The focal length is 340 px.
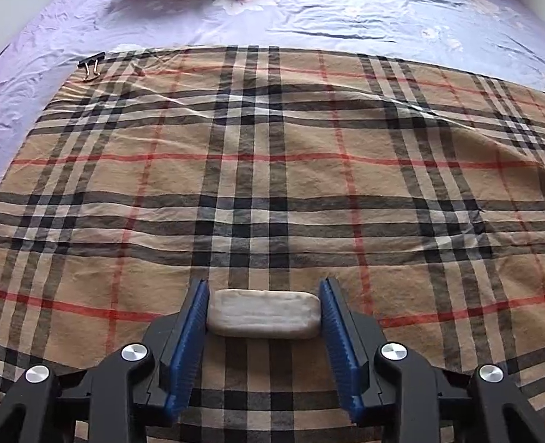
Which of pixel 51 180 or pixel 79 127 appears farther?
pixel 79 127

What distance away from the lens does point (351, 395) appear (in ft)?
0.218

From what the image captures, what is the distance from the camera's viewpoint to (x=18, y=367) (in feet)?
0.345

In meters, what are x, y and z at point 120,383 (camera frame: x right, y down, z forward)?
(-0.033, 0.036, 0.061)

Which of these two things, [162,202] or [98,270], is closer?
[98,270]

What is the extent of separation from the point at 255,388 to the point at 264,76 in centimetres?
18.4

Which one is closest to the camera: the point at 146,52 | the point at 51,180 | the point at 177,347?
the point at 177,347

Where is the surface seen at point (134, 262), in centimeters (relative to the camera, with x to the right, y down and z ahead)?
(-6.0, 1.8, 13.6)

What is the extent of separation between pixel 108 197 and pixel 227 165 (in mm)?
63

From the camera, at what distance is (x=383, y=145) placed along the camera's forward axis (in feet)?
0.583

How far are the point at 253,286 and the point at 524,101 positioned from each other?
27.8cm

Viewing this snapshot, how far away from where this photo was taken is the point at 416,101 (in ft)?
0.671

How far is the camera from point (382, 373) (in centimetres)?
7.0

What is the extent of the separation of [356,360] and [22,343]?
0.138m

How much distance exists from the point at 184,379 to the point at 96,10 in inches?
46.83

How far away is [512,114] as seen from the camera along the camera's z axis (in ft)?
0.679

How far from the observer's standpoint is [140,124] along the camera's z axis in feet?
0.604

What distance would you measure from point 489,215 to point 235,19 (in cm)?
83.6

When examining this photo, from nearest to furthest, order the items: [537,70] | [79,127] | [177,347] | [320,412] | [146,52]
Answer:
[177,347] < [320,412] < [79,127] < [146,52] < [537,70]

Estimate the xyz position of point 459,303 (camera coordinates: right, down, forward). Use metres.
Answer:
(0.082, 0.037, 0.128)

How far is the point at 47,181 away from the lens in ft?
0.526

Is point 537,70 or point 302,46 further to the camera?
point 537,70

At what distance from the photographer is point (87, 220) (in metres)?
0.147
